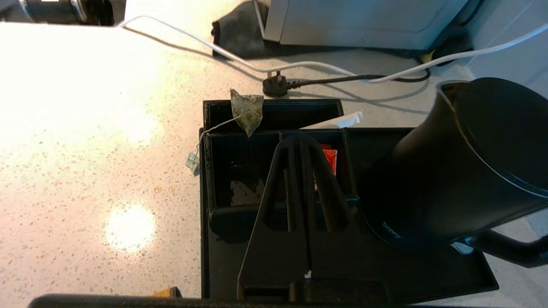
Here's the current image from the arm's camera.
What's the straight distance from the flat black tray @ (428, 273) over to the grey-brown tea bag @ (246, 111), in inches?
12 in.
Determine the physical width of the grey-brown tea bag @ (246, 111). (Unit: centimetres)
3 cm.
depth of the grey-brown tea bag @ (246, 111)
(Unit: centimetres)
27 cm.
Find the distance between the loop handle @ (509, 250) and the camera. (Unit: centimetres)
30 cm.
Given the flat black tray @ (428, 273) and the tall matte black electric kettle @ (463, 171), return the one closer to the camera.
The tall matte black electric kettle.
